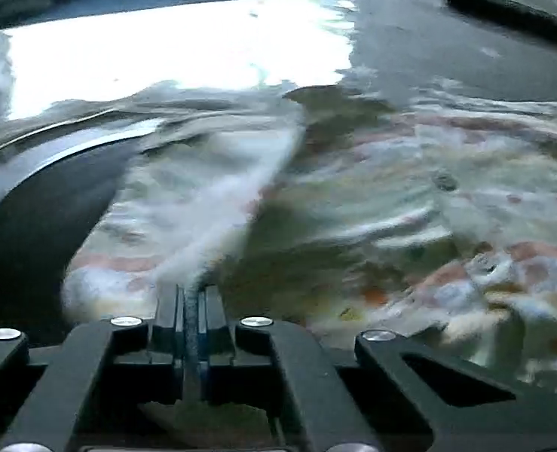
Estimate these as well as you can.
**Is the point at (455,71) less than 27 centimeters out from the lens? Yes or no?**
No

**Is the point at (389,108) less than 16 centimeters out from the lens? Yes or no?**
No

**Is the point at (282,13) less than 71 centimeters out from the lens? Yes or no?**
Yes

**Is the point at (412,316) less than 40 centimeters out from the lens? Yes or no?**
Yes

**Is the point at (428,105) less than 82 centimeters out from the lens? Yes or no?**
Yes

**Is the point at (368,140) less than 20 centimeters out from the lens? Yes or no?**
No

